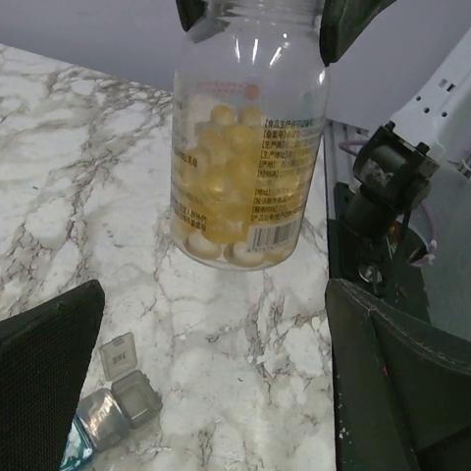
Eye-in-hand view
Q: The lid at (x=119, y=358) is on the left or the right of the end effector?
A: Left
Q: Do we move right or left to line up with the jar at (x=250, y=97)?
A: Right
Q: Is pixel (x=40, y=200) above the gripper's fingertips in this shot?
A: Yes
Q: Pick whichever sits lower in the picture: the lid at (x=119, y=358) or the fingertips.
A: The lid at (x=119, y=358)
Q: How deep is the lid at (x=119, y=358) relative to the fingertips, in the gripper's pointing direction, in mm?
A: Approx. 40 mm
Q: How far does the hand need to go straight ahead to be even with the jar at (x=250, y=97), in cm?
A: Approx. 1.6 cm
